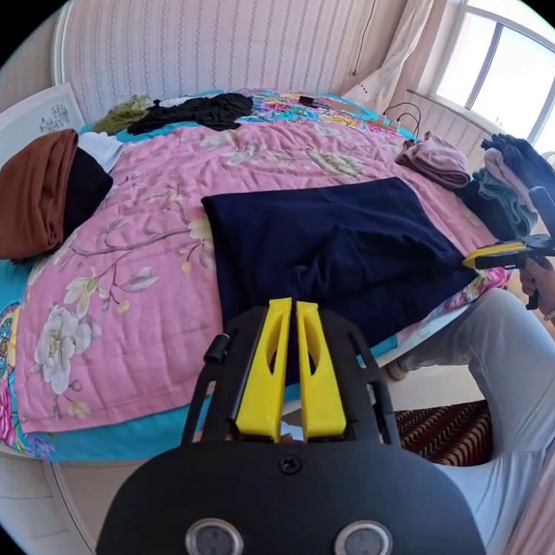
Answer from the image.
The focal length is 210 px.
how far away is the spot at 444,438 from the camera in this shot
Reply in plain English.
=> It's about 245 millimeters away.
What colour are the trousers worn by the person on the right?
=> The trousers are a pale, whitish grey.
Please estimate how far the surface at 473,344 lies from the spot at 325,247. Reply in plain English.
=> roughly 473 millimeters
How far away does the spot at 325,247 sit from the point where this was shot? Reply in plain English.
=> Depth: 281 millimeters.
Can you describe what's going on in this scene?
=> A bed with a floral cover stands by a patterned wall, with a dark cloth item laid out on it and piles of folded and loose fabric around the edges. A black gripper with yellow jaws points towards the bed, and a person at the right holds a similar yellow-tipped tool against the dark cloth. Bright light comes in through a window at the upper right.
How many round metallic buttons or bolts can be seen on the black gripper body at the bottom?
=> Two.
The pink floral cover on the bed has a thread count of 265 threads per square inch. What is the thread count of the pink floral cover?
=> Its thread count is 265 threads per square inch.
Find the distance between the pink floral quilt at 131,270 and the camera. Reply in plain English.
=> It's about 268 millimeters away.
